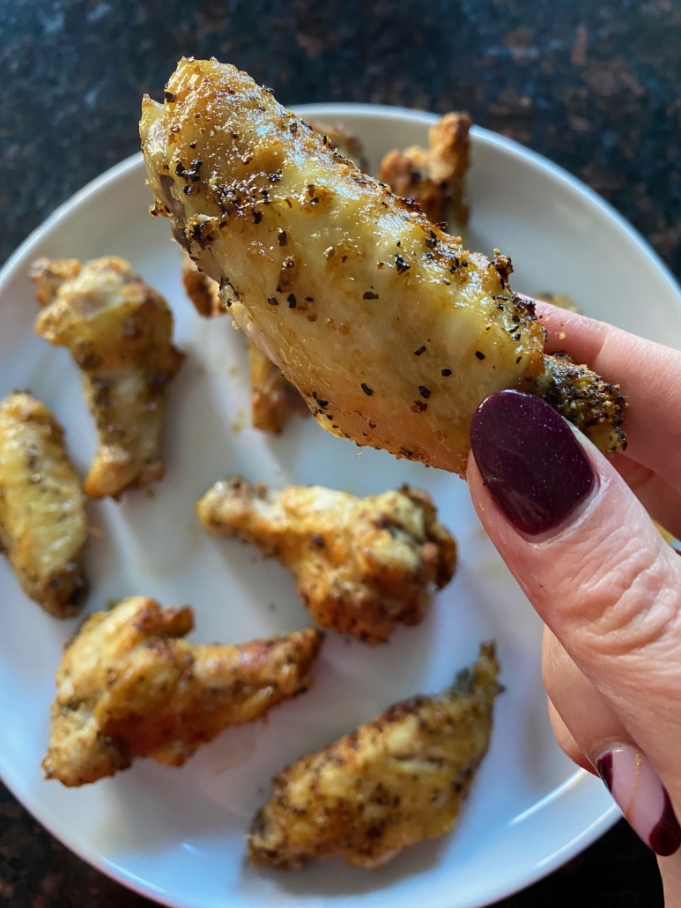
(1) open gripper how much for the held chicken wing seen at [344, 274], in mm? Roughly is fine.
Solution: 28 millimetres
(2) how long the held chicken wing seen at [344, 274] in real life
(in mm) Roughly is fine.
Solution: 80 millimetres
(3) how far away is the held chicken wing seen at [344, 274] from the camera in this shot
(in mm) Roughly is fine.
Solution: 133 millimetres
